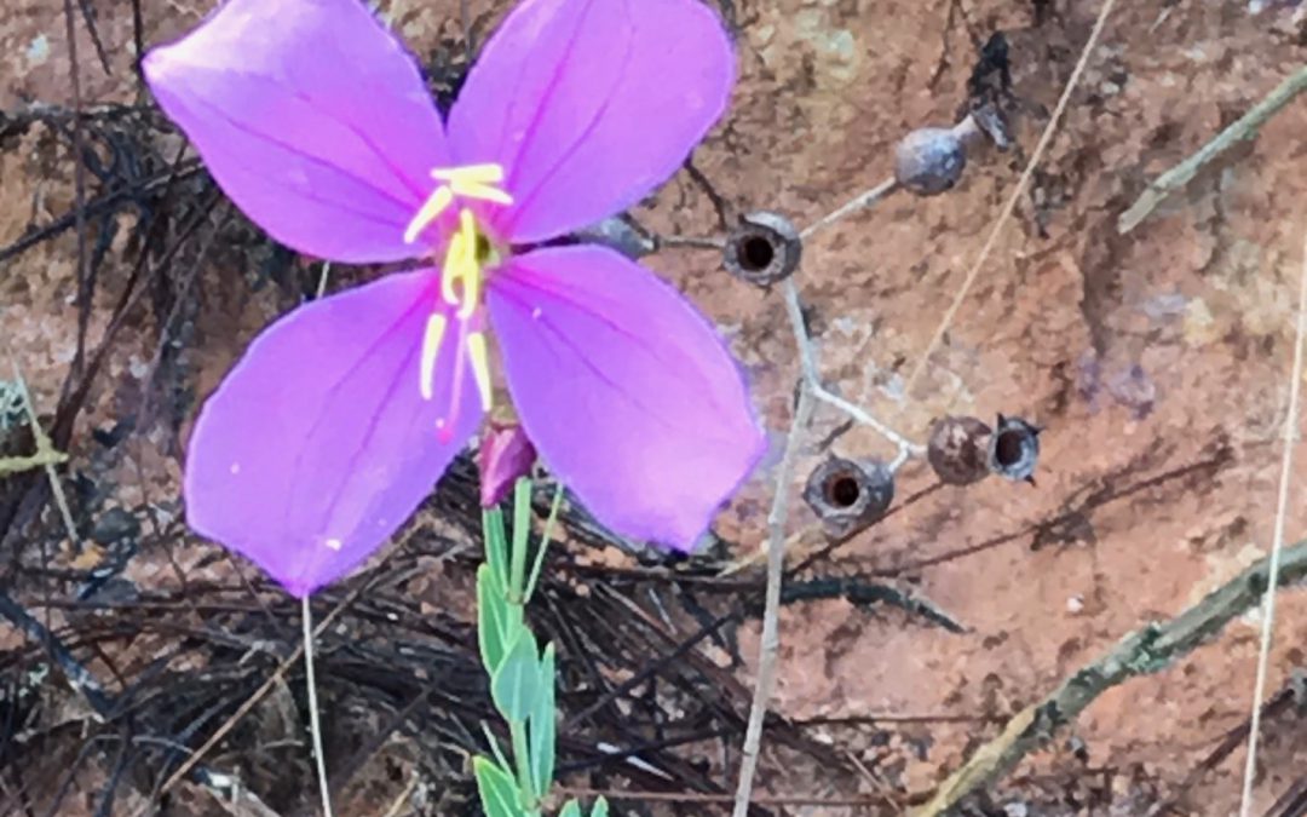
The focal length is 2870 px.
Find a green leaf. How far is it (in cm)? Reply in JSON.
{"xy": [543, 728], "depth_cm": 20.4}
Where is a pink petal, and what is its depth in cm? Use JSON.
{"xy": [324, 435], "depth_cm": 19.0}
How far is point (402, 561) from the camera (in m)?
0.277
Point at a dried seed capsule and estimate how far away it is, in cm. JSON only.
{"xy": [850, 493], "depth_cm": 24.7}
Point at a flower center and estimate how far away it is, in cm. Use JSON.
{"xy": [459, 282], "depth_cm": 19.1}
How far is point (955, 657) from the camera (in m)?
0.274
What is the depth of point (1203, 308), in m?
0.267
